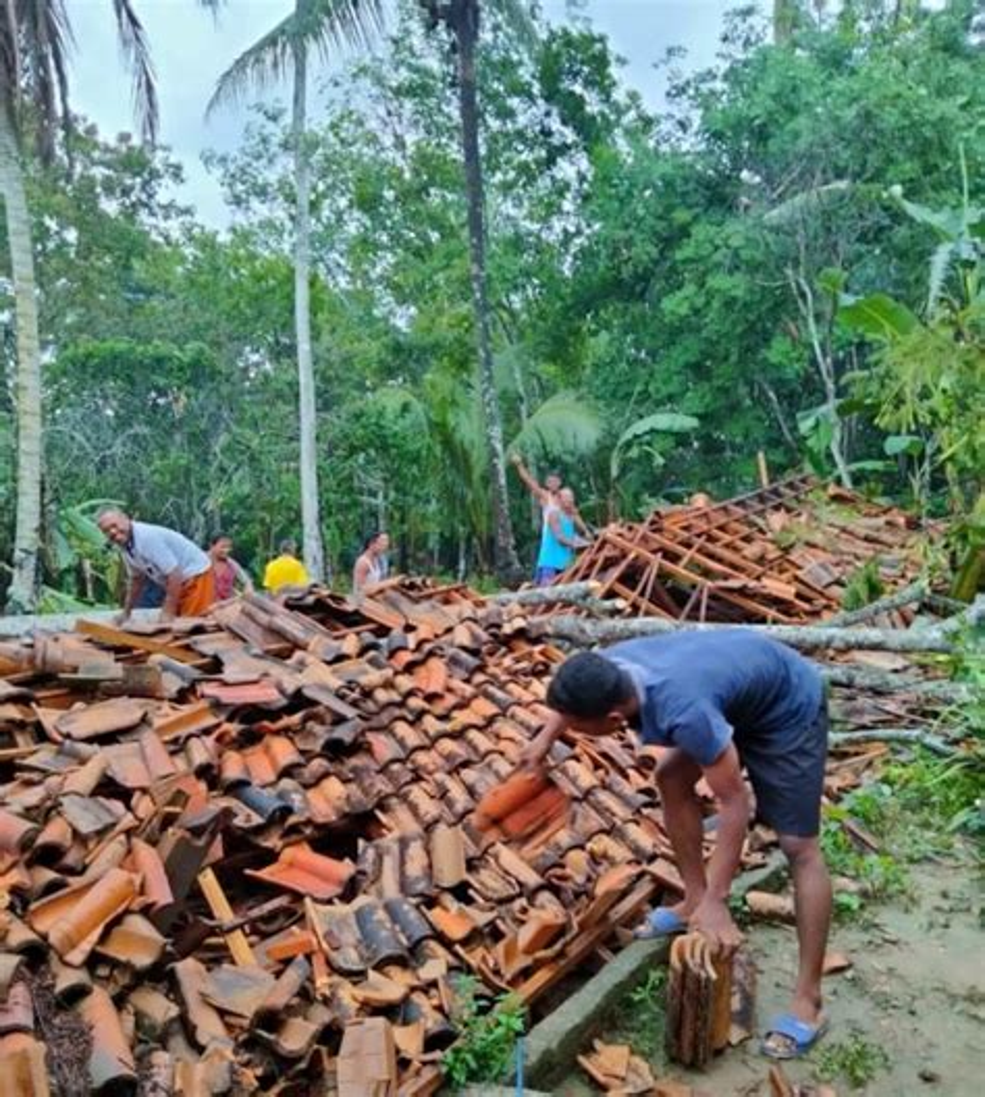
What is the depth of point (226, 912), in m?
3.154
